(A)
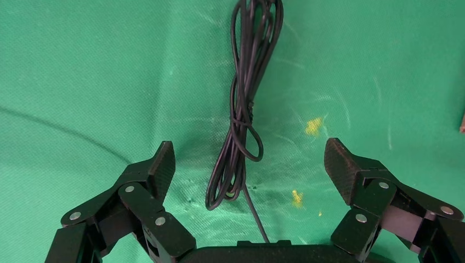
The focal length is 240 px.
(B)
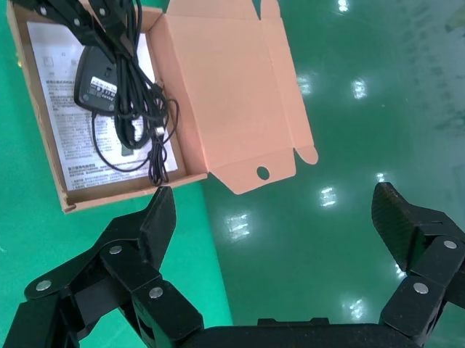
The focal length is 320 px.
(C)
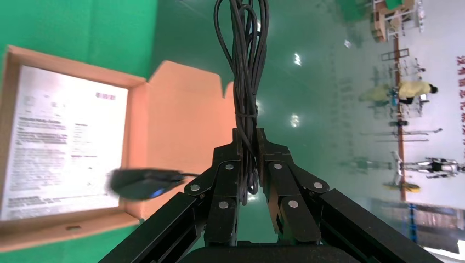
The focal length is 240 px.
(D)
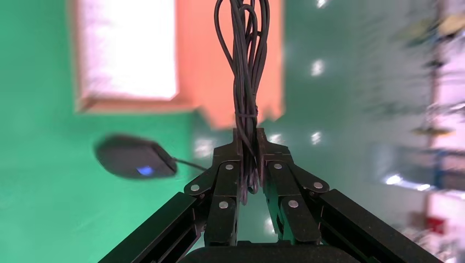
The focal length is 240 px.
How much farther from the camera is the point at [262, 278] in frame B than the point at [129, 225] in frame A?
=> 44 centimetres.
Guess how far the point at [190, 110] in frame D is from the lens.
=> 46 centimetres.
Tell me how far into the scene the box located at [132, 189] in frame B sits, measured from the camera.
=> 44 centimetres.
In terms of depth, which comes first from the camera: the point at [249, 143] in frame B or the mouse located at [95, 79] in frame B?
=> The mouse located at [95, 79] in frame B.
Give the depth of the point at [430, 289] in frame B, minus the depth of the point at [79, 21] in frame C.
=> -31 centimetres.
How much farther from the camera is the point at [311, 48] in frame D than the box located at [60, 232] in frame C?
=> 29 centimetres.
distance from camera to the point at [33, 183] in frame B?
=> 37 centimetres.
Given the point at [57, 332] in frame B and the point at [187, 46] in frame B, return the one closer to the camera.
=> The point at [57, 332] in frame B.
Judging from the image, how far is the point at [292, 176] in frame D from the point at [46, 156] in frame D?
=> 35 centimetres.
